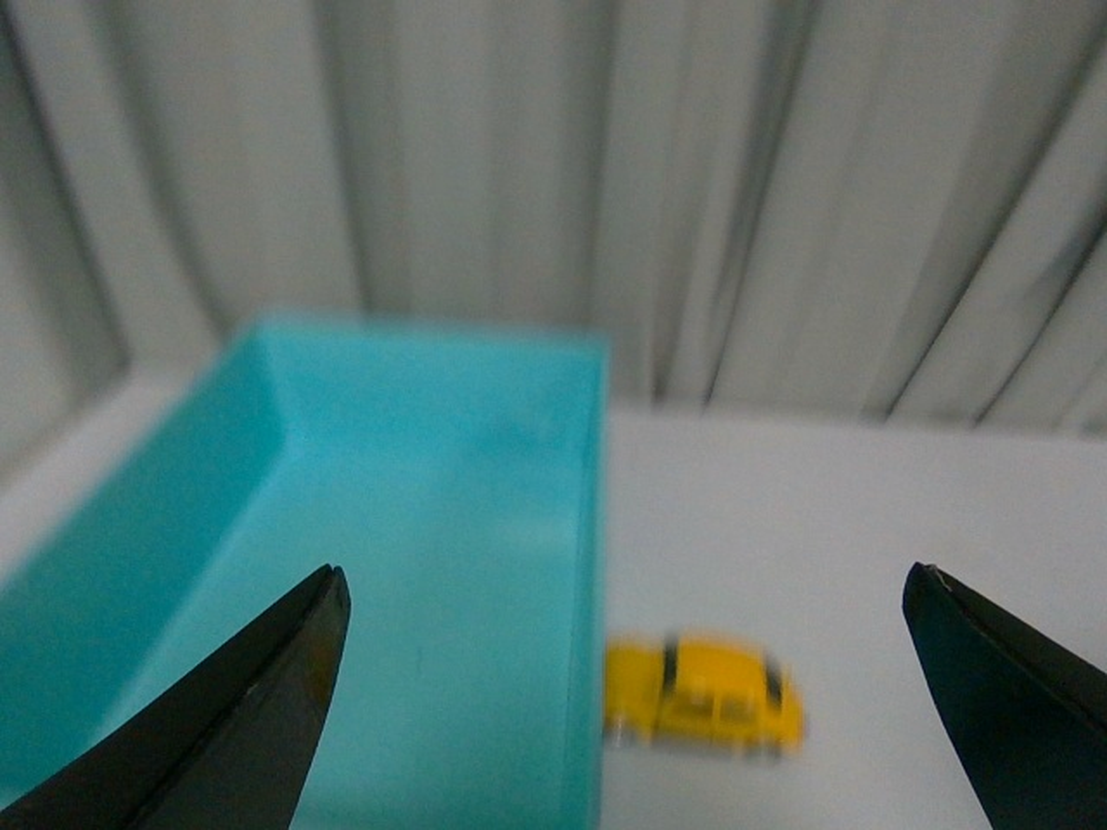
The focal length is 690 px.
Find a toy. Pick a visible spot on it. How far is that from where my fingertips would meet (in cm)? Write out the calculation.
Where the fingertips would meet: pixel (613, 570), depth ~ 10.2 cm
Toy: pixel (713, 690), depth ~ 31.5 cm
Forward = object depth - fingertip depth = 31.5 - 10.2 = 21.3 cm
Right of the fingertips ~ 6.5 cm
Down from the fingertips ~ 10.0 cm
Straight-line distance = sqrt(forward**2 + right**2 + down**2) = sqrt(21.3**2 + 6.5**2 + 10.0**2) = 24.4 cm
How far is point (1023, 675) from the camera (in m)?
0.078
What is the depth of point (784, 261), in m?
0.483
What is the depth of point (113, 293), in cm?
54.5
